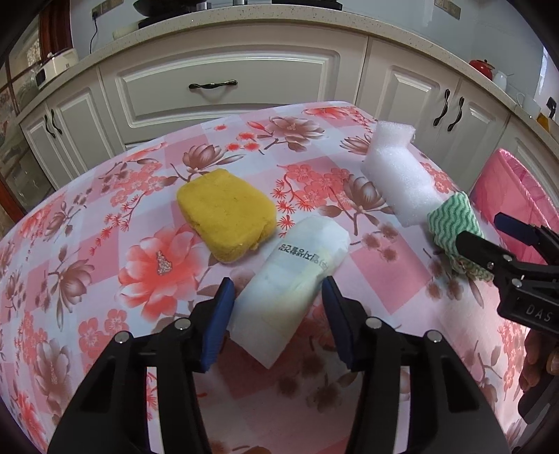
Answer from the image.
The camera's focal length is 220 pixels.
[request] Does the yellow sponge near 225,213 fit in 3.2 cm of space side to side? Format: JSON
[reply] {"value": false}
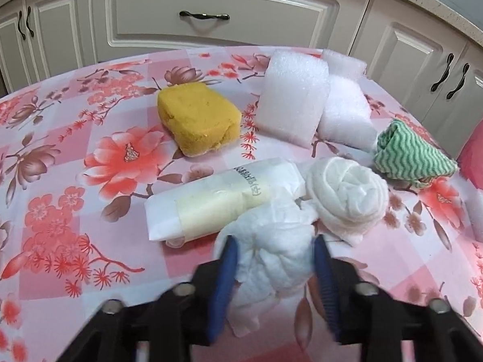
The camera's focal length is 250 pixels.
[request] Does the twisted white cloth near 348,195 fit in 2 cm of space side to side? Format: JSON
[reply] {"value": false}
